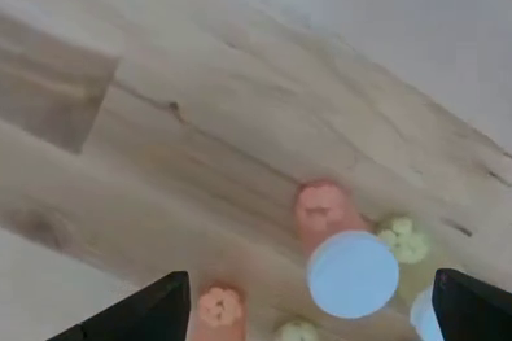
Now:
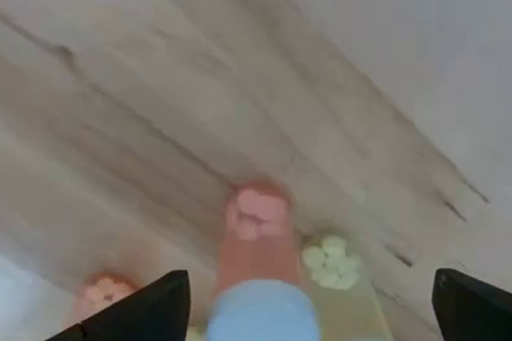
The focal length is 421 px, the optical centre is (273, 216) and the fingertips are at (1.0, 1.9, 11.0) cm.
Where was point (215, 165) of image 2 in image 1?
[288, 172]
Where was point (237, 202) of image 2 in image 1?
[302, 199]
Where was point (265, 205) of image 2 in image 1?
[326, 197]
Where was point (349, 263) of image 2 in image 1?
[417, 239]
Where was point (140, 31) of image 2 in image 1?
[225, 79]
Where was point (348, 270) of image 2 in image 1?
[417, 244]
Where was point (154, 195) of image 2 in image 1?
[247, 208]
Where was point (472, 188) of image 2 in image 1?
[510, 156]
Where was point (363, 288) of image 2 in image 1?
[434, 257]
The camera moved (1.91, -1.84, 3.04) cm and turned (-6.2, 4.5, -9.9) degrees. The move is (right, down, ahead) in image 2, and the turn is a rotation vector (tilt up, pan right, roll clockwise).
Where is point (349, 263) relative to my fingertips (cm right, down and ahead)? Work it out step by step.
Same point in image 1: (417, 239)
Lens distortion: small
Corrected for the turn = (417, 239) rotated by (6.2, -4.5, 9.9) degrees = (379, 215)
Shift in y = 215 - 263 = -48 px
Pixels from centre = 215 - 216 = -1 px
Depth = (focal length × move down - pixels from centre × move ahead) / shift = (421 × (-1.84) - (-1) × 3.04) / (-48) = (-774.64 - (-3.04)) / (-48) = -771.6 / (-48) = 16.1 cm
Right of the camera = (x - centre x) × depth / focal length = (349 - 273) × 16.1 / 421 = 2.9 cm
Down from the camera = (y - centre y) × depth / focal length = (263 - 216) × 16.1 / 421 = 1.8 cm
Offset = (right, down, depth) - fingertips = (2.9, 1.8, 16.1) - (1.0, 1.9, 11.0) = (1.9, -0.1, 5.1) cm
Would closing now pinch that exact spot? no
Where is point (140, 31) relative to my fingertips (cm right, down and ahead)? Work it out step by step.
Same point in image 1: (225, 79)
Lens distortion: small
Corrected for the turn = (225, 79) rotated by (6.2, -4.5, 9.9) degrees = (218, 15)
Shift in x = 218 - 140 = 78 px
Pixels from centre = 218 - 273 = -55 px
Depth = (focal length × move right - pixels from centre × move ahead) / shift = (421 × 1.91 - (-55) × 3.04) / 78 = (804.11 - (-167.2)) / 78 = 971.31 / 78 = 12.5 cm
Right of the camera = (x - centre x) × depth / focal length = (140 - 273) × 12.5 / 421 = -3.9 cm
Down from the camera = (y - centre y) × depth / focal length = (31 - 216) × 12.5 / 421 = -5.5 cm
Offset = (right, down, depth) - fingertips = (-3.9, -5.5, 12.5) - (1.0, 1.9, 11.0) = (-4.9, -7.4, 1.5) cm
Would closing now pinch that exact spot? no
